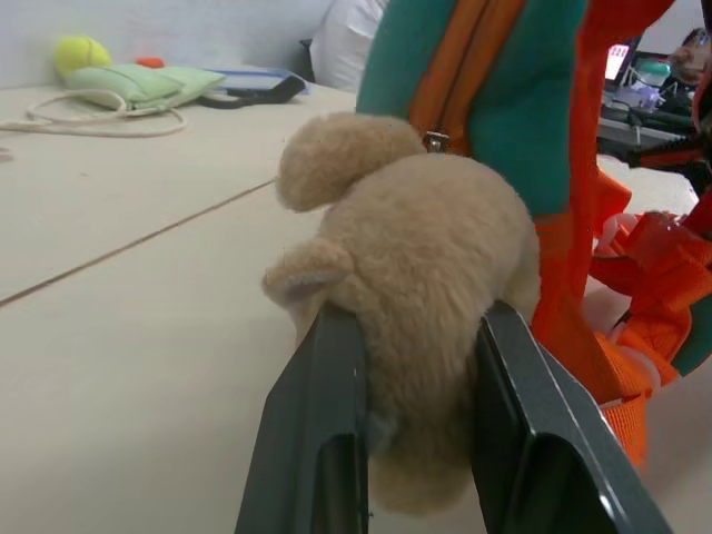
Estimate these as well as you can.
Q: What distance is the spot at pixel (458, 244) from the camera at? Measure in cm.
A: 7.6
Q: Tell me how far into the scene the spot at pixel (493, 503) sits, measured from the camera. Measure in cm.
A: 6.6
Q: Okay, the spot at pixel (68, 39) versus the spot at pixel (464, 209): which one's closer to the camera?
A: spot at pixel (464, 209)
